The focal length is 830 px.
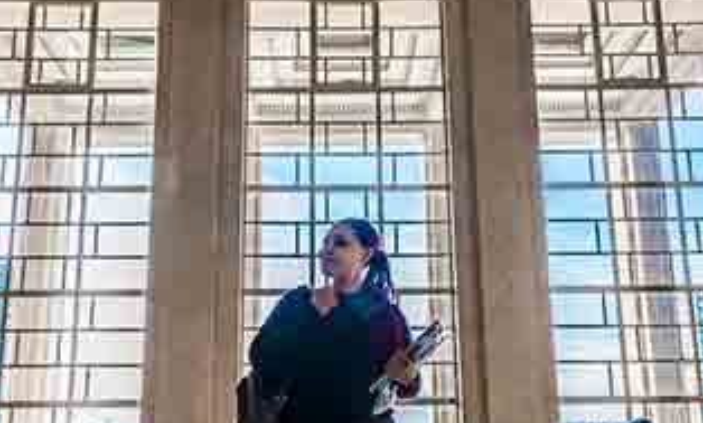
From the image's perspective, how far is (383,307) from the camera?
2.64 metres

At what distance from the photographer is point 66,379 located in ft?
33.7

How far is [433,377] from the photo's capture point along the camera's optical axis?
34.1ft

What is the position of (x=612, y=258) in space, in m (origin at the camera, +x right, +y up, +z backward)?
(3.35, -0.63, -10.82)

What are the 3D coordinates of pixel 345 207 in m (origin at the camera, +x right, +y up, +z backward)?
(-0.09, 0.03, -10.93)

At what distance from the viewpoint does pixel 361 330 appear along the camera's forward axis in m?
2.56

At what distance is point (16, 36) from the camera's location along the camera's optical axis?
1173cm

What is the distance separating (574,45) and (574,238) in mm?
2832

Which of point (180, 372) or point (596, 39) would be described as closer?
point (180, 372)

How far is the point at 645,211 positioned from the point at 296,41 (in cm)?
520

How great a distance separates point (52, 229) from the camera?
434 inches

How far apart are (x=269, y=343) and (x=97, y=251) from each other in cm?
888

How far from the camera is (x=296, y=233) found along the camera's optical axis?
10782 millimetres

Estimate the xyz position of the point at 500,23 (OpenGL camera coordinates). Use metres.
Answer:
(1.92, 2.41, -11.16)

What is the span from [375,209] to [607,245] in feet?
9.96

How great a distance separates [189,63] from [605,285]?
6043 mm

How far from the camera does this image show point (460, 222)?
10460 millimetres

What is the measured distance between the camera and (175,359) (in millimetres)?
9802

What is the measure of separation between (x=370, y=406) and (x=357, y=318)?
0.89 feet
